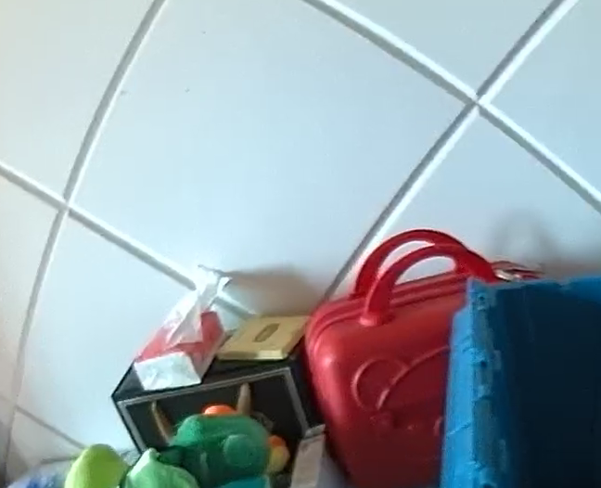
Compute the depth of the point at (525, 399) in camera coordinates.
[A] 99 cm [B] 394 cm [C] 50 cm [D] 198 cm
[C] 50 cm
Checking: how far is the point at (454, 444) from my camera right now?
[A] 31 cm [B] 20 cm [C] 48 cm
[A] 31 cm
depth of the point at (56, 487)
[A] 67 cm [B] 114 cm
[A] 67 cm
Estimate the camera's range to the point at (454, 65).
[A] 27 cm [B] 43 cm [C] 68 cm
[C] 68 cm
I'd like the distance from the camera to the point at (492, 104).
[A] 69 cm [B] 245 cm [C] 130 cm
[A] 69 cm
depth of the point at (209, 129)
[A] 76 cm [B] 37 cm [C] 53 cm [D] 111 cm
[A] 76 cm
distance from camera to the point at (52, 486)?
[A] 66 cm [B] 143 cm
[A] 66 cm
